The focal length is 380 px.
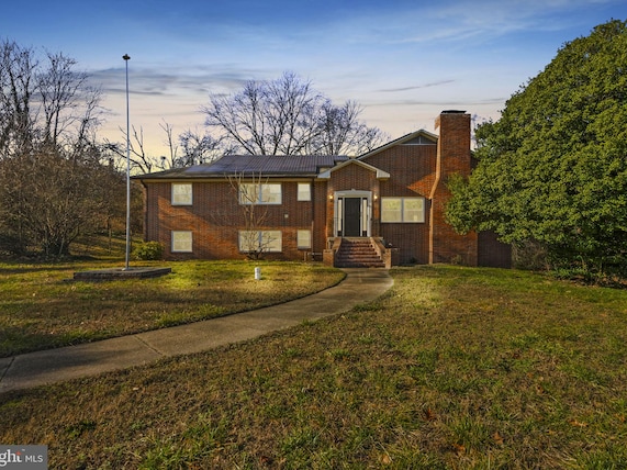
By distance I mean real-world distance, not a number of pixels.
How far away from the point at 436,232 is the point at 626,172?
8.91 meters

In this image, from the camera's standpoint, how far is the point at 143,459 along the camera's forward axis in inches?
103

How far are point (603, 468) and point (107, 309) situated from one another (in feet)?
25.0

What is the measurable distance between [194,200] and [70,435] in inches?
728

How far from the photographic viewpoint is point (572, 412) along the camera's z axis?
3.22m

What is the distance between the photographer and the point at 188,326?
6159mm

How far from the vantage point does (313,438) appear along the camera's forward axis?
2.83m

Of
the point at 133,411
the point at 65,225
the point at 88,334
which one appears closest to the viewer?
the point at 133,411

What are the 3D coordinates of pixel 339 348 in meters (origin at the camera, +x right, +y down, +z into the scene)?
(0.35, 1.48, 4.90)

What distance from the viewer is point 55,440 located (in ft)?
9.28

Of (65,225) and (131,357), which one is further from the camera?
(65,225)

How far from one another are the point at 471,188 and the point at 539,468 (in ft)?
48.1

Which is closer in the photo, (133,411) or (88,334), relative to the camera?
(133,411)

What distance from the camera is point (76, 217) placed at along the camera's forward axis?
19.5 metres

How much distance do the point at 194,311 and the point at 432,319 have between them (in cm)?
429

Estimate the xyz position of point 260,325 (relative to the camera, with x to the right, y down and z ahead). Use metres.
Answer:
(-0.86, 1.49, 6.23)

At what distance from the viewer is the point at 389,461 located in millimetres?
2575

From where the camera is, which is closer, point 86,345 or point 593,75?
point 86,345

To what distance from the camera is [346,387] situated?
3749mm

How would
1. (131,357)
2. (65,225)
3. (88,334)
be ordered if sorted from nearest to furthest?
1. (131,357)
2. (88,334)
3. (65,225)

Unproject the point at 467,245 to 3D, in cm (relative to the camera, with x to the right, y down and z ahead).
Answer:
(741, 50, 1797)

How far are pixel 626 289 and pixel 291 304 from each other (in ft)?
38.2

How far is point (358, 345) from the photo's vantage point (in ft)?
16.6
